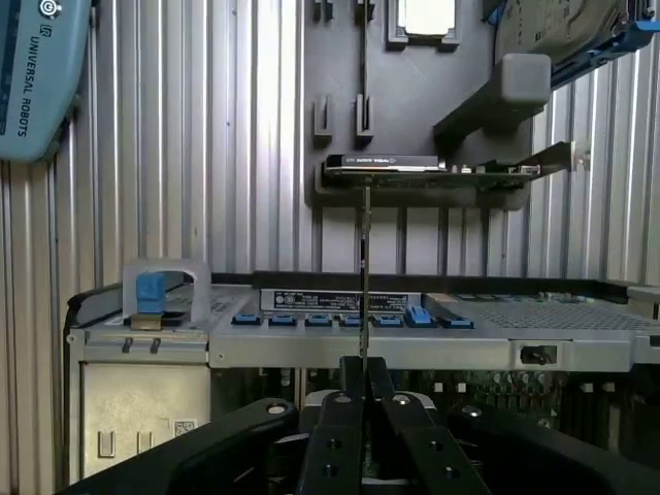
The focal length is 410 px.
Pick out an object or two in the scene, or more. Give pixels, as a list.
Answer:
- ram (364,268)

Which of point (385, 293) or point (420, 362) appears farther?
point (385, 293)

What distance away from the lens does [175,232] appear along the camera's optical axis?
1.204 ft

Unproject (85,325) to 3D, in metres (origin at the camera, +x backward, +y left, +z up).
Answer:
(-0.209, 0.127, -0.038)

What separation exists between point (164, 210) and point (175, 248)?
3.5 centimetres

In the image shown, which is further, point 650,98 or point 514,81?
point 650,98

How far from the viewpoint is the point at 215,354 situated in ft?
0.676

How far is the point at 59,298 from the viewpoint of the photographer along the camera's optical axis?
14.32 inches

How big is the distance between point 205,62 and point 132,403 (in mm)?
294

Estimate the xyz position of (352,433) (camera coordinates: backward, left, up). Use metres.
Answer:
(-0.088, -0.005, -0.040)

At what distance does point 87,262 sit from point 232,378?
0.638 ft

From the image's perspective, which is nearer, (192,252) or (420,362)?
(420,362)

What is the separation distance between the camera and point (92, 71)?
14.15 inches

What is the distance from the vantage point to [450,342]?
0.212 m

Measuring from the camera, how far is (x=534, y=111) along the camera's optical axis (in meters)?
0.251

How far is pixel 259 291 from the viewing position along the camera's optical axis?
359mm

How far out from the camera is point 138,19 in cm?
36.1

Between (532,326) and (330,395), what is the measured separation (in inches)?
6.67
